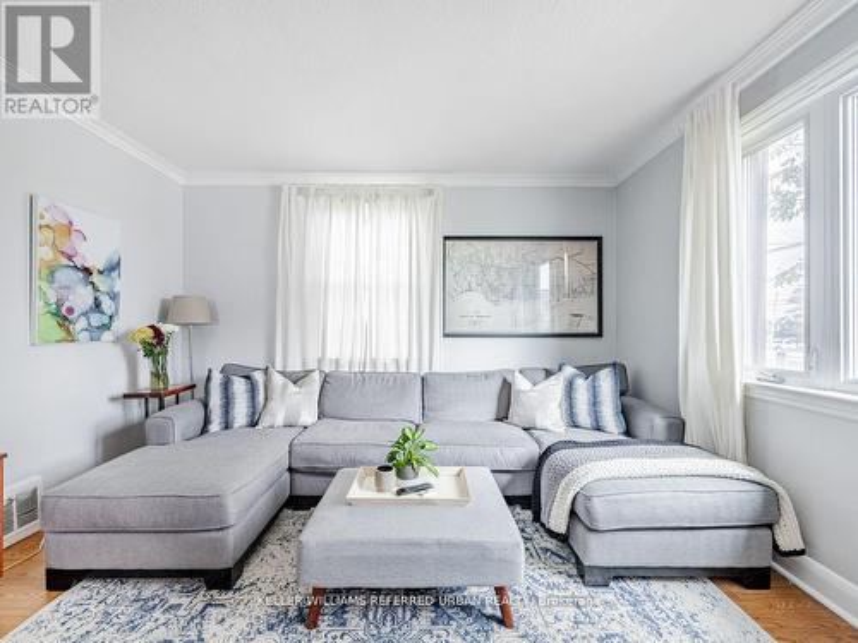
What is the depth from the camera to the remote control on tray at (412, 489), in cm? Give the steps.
Opposite edges: (395, 492), (433, 485)
True size parallel to the image plane ~ 18.0 cm
Size in the image = sqrt((433 - 395)**2 + (492 - 485)**2) = 39 px
Focal length ~ 450 px
Depth = focal length * true size / size in the image = 450 * 18.0 / 39 = 207.7 cm
